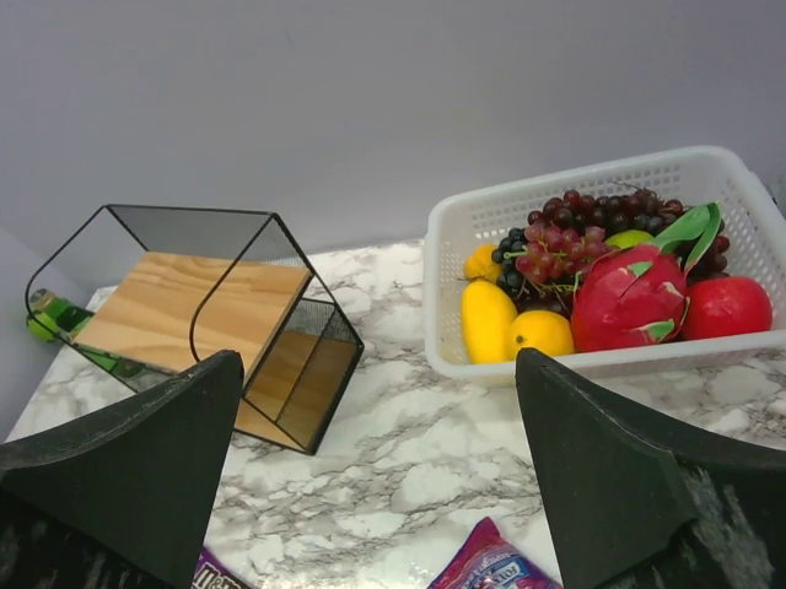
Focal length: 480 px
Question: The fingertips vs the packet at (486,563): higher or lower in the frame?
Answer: Higher

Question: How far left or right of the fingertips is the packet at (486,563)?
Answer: 8.7 centimeters right

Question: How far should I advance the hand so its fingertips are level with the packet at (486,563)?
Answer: Roughly 1.1 centimeters

